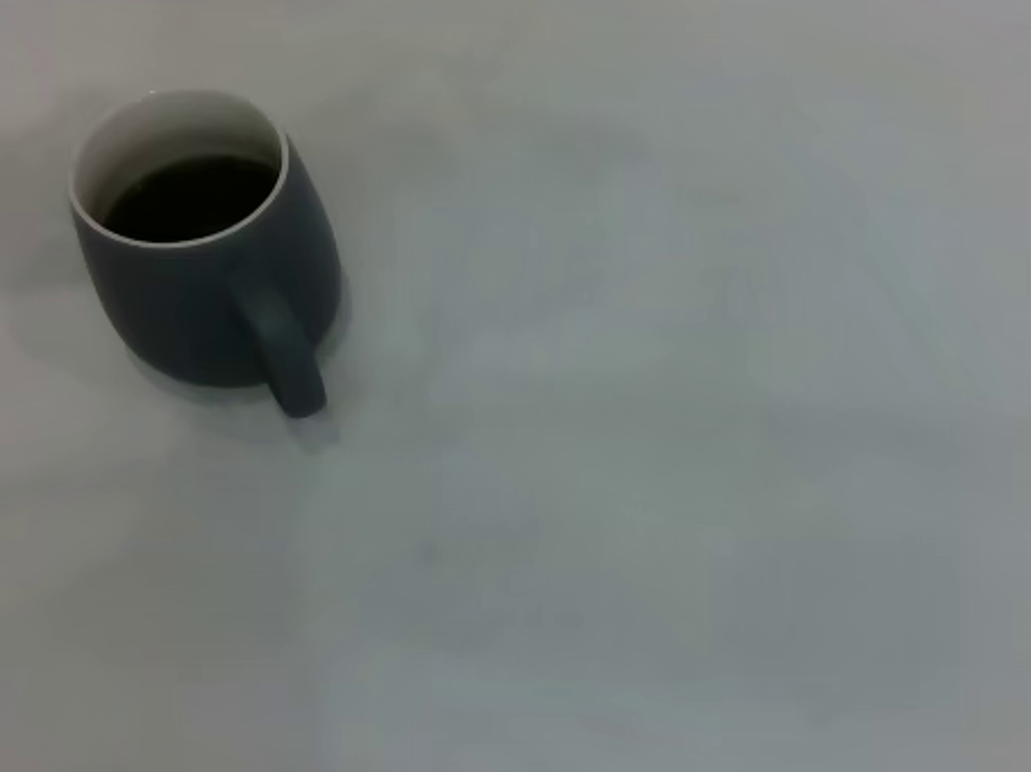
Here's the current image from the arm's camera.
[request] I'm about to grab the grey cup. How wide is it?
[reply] That'd be about 0.094 m.
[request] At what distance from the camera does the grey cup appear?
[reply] I'd say 0.493 m.
